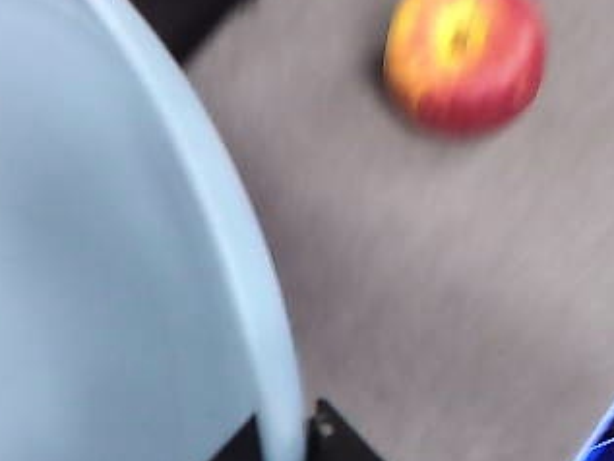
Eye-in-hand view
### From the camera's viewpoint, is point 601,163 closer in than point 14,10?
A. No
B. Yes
A

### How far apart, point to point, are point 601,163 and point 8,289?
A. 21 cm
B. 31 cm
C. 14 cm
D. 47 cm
B

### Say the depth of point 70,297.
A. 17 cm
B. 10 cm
A

